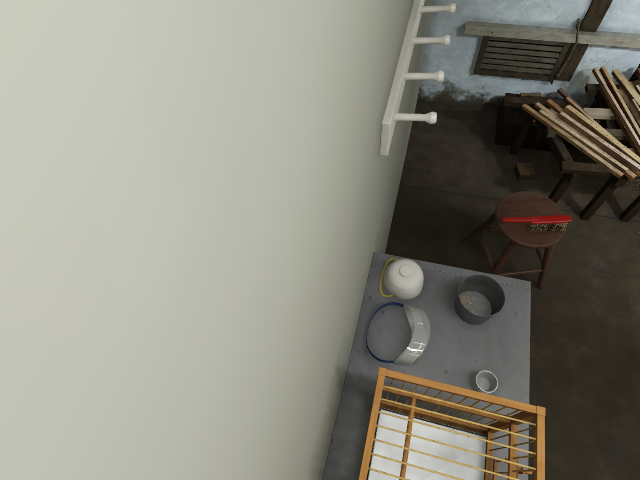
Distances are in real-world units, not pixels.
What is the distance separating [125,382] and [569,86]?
2.973 meters

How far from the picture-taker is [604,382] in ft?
5.987

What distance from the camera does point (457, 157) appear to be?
8.333 ft

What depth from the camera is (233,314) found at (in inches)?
8.69

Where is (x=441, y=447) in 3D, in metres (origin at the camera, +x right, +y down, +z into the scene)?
(0.284, 0.486, 0.951)

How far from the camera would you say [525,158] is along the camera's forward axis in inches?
98.17

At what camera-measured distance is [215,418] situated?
223 mm

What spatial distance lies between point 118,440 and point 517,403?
709mm

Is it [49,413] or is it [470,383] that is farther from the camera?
[470,383]

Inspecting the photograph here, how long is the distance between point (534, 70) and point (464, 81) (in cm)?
40.0

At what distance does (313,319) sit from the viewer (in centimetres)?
46.1

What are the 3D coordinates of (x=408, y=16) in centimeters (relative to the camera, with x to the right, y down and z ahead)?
(20.3, -51.4, 93.4)

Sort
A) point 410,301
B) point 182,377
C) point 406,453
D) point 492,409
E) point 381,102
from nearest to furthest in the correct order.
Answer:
point 182,377 < point 381,102 < point 406,453 < point 492,409 < point 410,301

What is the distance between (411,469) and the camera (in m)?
0.934

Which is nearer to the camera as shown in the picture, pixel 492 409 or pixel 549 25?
pixel 492 409

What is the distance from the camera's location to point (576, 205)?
2297 millimetres

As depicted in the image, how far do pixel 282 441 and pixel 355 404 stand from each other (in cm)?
65.2

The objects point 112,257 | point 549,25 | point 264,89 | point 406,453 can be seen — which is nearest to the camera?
point 112,257

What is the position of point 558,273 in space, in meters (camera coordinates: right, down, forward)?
(1.234, 0.173, 2.102)

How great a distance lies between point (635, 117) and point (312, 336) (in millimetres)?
2309

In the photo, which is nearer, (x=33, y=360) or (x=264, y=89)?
(x=33, y=360)

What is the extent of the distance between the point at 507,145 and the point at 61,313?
9.211ft

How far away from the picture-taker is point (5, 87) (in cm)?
8.0
